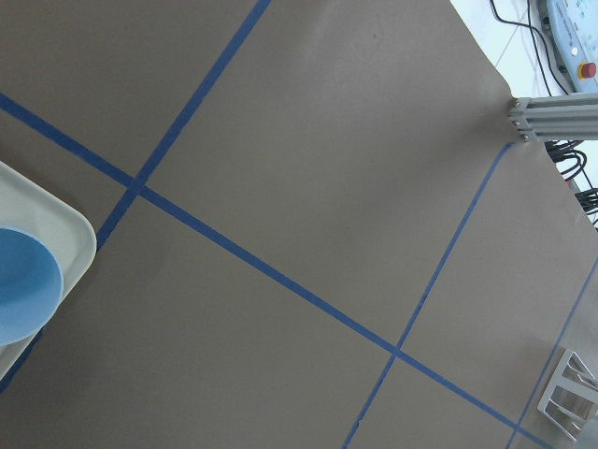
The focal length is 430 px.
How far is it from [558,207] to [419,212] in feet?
1.11

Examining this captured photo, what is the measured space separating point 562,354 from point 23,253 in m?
0.91

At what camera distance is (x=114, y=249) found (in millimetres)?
378

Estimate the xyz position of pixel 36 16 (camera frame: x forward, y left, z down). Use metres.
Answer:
(0.323, 0.196, -0.157)

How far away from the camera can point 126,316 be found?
0.39 meters

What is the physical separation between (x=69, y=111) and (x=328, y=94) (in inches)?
9.88

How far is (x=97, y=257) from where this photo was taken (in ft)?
1.22

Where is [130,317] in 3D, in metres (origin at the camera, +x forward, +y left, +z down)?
(0.394, 0.153, 0.082)

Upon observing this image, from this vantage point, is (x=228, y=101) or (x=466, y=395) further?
(x=466, y=395)

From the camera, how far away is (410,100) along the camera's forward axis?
529 millimetres

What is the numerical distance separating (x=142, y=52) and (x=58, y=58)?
0.06 metres

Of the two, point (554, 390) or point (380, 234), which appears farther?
point (554, 390)

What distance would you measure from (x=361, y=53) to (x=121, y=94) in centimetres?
26.0

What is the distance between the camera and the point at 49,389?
14.49 inches

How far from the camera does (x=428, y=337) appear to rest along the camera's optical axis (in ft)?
2.03

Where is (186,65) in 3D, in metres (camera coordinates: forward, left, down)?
(0.385, 0.100, -0.143)

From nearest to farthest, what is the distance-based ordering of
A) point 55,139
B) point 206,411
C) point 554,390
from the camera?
point 55,139
point 206,411
point 554,390

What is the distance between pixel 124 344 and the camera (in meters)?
0.40

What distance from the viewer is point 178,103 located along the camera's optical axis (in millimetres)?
387

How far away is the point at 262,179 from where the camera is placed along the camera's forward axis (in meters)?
0.44

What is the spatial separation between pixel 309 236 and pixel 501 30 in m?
0.56

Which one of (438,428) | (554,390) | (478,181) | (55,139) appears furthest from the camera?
(554,390)

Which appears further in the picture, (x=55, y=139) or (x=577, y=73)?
(x=577, y=73)
